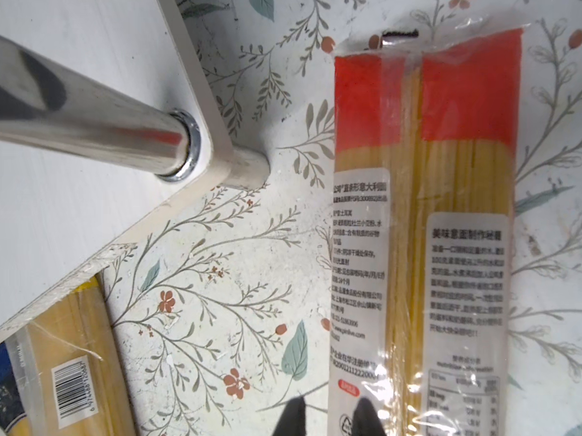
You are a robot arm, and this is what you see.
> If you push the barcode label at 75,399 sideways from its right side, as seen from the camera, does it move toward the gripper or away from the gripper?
Away from the gripper.
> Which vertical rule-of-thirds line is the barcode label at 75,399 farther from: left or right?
Right.
